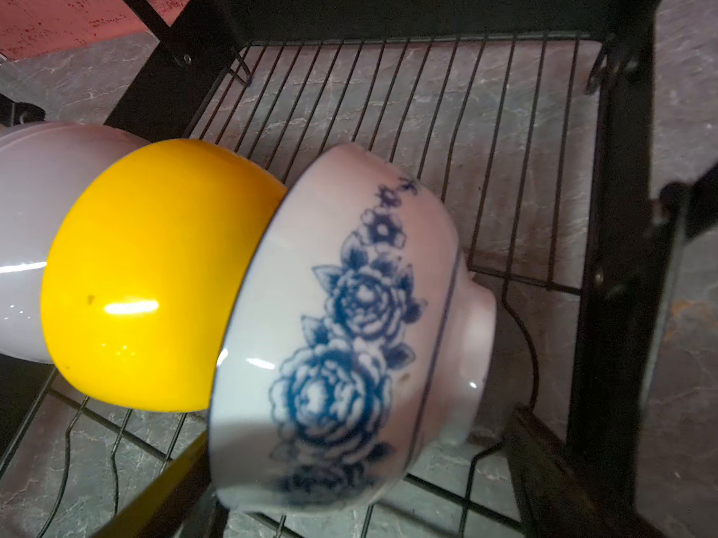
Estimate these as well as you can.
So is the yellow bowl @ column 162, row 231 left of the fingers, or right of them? That's left.
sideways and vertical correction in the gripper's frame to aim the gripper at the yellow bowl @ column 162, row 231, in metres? You'd move 0.064 m left and 0.046 m up.
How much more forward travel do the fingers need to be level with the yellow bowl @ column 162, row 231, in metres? Something like 0.030 m.
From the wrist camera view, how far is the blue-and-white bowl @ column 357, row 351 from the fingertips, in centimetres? Distance is 4.1 cm.
